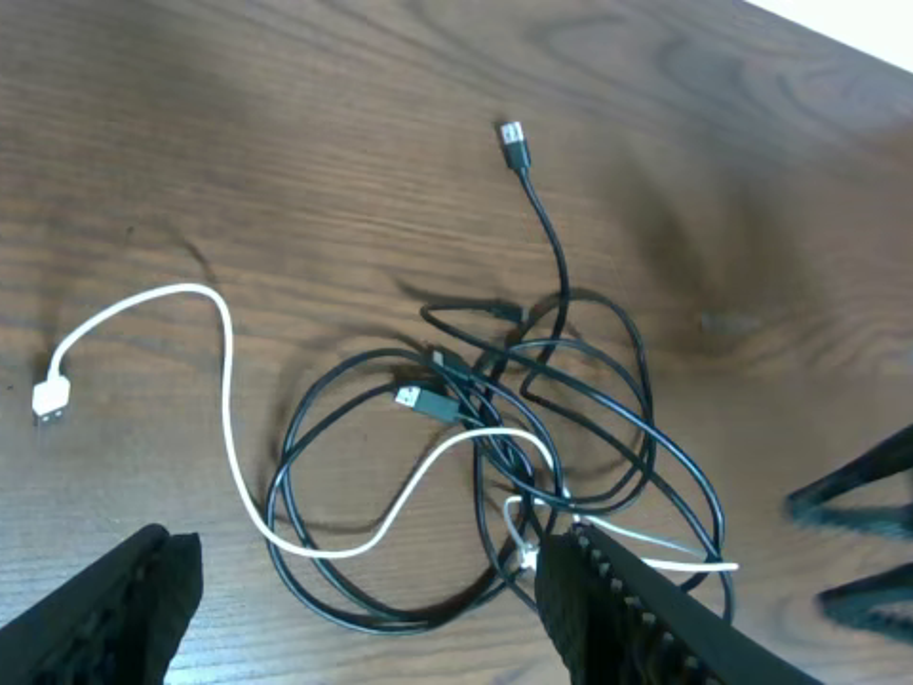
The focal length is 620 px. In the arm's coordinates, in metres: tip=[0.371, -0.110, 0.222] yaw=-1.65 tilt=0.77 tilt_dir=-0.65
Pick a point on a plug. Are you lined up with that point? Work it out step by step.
Plug: at (52, 391)
Spot straight below the gripper: (149, 483)
Offset right in the image ≈ -0.044 m
Offset up in the image ≈ 0.042 m
Image right, in the arm's axes = (cos(yaw), sin(yaw)) = (cos(-1.65), sin(-1.65)) = (-0.079, -0.997)
Image up, in the arm's axes = (-sin(yaw), cos(yaw)) = (0.997, -0.079)
Move = offset right × image right + offset up × image up = -0.044 × (-0.079, -0.997) + 0.042 × (0.997, -0.079) = (0.045, 0.041) m
Target = tip + move = (0.371, -0.110) + (0.045, 0.041) = (0.416, -0.069) m
Length of the move = √(0.045² + 0.041²) = 0.061 m
Lined up (within 0.02 m)? 0.061 ≥ 0.02, so no
